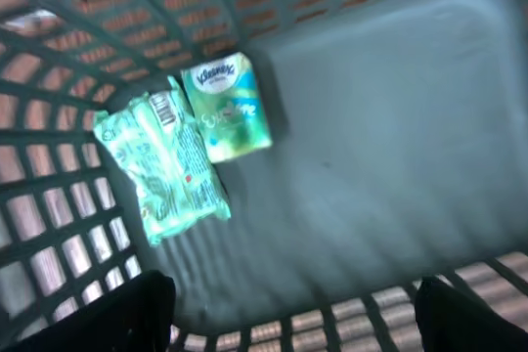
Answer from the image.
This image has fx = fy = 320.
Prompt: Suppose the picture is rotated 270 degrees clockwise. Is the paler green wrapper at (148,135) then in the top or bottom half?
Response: bottom

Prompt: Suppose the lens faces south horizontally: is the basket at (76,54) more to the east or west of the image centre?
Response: east

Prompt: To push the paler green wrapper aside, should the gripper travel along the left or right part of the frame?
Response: left

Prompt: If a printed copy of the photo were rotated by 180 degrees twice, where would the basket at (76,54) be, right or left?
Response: left

